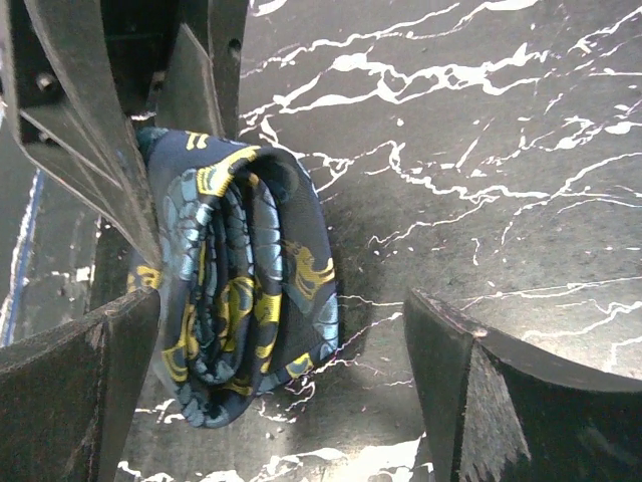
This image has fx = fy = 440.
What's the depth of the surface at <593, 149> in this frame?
about 0.205 meters
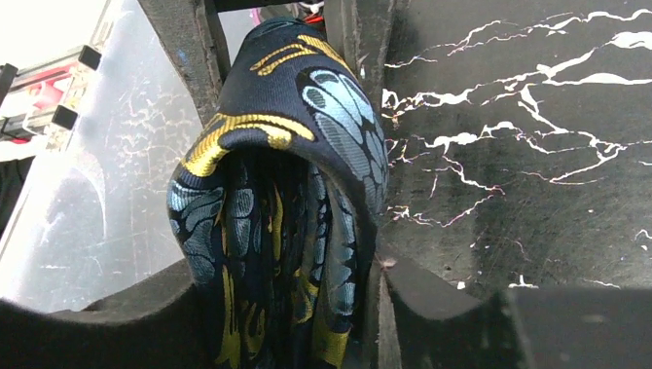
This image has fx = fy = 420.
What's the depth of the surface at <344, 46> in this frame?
about 0.107 meters
